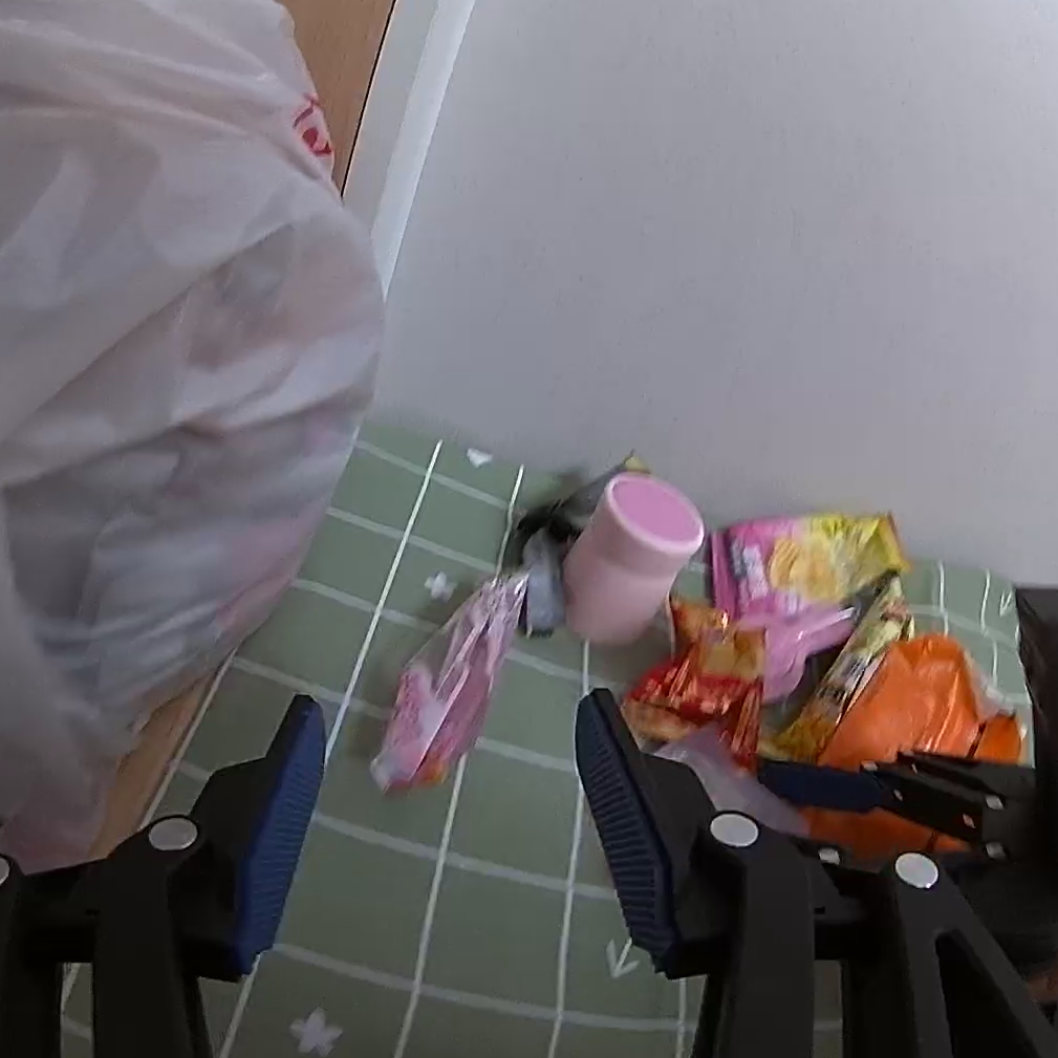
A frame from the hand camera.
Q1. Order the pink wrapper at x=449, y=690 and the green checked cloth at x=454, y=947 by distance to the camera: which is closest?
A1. the green checked cloth

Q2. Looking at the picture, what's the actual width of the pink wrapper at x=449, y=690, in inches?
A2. ~1.5in

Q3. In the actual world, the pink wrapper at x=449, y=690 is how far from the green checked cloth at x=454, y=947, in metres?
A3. ~0.107m

